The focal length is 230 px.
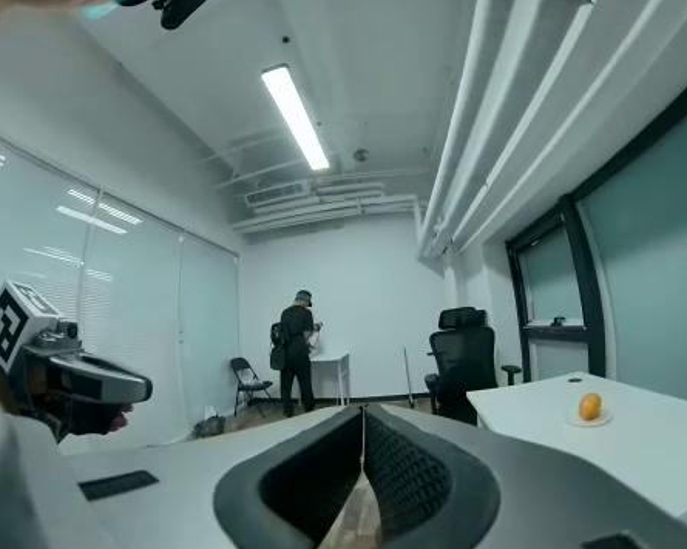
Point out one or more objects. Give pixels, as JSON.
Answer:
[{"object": "orange food", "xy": [587, 404]}]

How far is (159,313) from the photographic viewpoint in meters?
2.183

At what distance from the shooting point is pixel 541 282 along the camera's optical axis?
1.638 m

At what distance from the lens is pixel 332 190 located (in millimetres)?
3345

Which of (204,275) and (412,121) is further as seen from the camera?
(204,275)

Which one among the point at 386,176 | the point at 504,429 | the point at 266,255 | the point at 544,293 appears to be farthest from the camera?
the point at 266,255

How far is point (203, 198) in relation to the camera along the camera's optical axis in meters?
3.025

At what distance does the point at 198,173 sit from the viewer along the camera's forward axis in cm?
293.8

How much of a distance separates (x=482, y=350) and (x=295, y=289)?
2.772 meters

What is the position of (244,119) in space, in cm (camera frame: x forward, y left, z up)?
(239.0, 116.6, 181.1)

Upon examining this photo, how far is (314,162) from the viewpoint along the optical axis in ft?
7.921

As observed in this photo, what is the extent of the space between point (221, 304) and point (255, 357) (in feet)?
3.245

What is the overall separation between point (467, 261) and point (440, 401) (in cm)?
176.7

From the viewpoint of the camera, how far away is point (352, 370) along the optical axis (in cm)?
322.7

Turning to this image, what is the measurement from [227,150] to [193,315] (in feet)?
6.939

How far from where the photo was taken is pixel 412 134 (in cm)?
267.3

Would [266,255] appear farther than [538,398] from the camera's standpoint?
Yes

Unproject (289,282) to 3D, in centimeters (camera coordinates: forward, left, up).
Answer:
(366.7, 85.9, -13.0)
